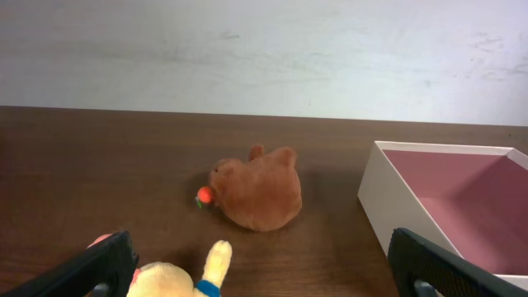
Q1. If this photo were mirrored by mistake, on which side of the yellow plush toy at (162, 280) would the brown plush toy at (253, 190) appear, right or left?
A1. Left.

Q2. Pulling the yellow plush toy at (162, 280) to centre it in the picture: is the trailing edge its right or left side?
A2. Left.

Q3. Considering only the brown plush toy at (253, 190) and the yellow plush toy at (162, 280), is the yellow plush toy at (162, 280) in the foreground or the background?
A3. The foreground.

